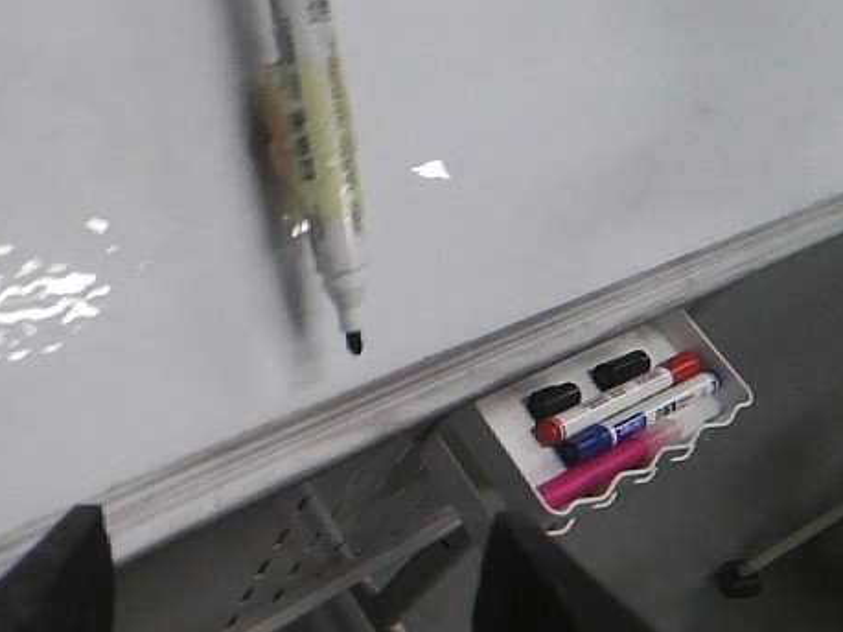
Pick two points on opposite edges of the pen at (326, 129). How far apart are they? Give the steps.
Real span ≈ 1.8 cm
Opposite edges: (290, 135), (352, 125)
Span in pixels = √((352 - 290)² + (135 - 125)²) = 63 px
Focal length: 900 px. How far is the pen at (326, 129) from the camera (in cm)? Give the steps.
Distance from the camera = focal length · real span / span in pixels = 900 · 1.8 / 63 = 25.7 cm
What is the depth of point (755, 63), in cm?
40.6
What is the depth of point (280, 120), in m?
0.25
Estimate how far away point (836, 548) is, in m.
1.57
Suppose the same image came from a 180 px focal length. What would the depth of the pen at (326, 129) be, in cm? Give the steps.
Distance from the camera = focal length · real span / span in pixels = 180 · 1.8 / 63 = 5.1 cm
